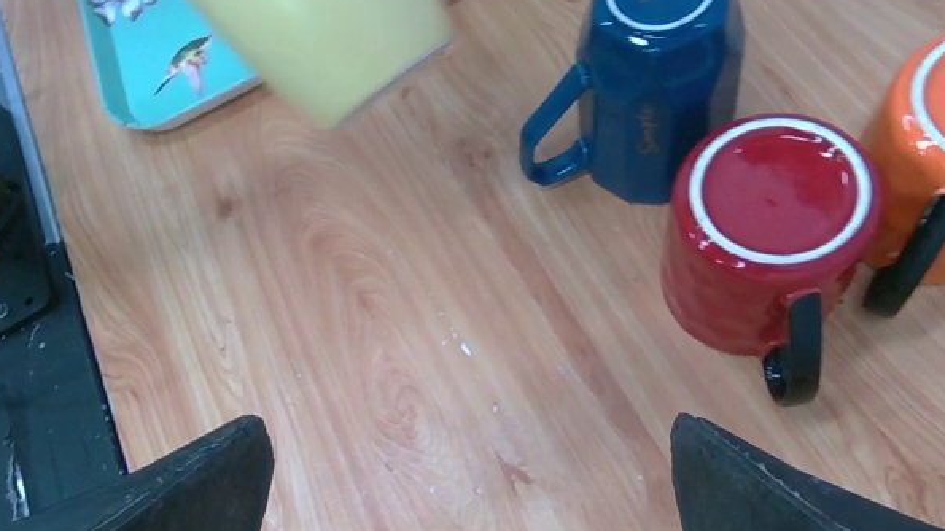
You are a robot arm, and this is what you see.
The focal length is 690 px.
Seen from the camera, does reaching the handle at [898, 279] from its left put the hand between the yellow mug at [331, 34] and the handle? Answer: yes
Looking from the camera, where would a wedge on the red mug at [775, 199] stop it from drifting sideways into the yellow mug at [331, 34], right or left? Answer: left
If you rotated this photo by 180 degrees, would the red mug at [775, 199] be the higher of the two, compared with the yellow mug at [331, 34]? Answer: yes
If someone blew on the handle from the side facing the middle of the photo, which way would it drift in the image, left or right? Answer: right
